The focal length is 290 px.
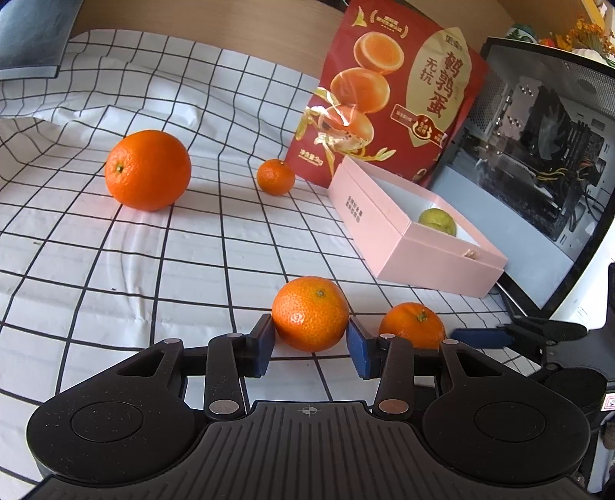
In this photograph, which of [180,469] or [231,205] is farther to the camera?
[231,205]

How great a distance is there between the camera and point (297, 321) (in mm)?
131

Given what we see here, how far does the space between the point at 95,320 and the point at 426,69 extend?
504 millimetres

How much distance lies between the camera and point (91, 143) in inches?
10.93

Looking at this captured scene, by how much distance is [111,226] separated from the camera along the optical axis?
18.6 cm

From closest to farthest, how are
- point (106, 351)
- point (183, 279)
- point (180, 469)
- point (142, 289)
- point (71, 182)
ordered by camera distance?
point (180, 469) → point (106, 351) → point (142, 289) → point (183, 279) → point (71, 182)

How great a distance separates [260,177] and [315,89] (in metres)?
0.193

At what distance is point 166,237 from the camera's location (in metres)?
0.204

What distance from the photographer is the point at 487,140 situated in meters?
0.450

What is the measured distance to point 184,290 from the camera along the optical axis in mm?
171

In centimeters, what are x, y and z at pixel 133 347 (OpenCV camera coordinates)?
(-9.0, 4.8, 12.2)

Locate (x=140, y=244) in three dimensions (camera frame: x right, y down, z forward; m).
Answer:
(-0.123, -0.006, 0.186)

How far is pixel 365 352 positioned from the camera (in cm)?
10.7

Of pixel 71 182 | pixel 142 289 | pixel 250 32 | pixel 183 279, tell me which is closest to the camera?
pixel 142 289

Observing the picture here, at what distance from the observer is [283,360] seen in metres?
0.157

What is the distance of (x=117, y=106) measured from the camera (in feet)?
0.989

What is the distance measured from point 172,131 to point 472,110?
0.542m

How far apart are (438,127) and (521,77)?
0.670 ft

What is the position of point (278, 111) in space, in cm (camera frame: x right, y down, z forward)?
(-5.1, -24.1, 44.9)

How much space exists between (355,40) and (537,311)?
18.44 inches

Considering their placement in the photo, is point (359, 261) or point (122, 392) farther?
point (359, 261)

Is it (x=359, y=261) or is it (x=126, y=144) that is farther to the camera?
(x=359, y=261)

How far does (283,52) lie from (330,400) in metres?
0.485
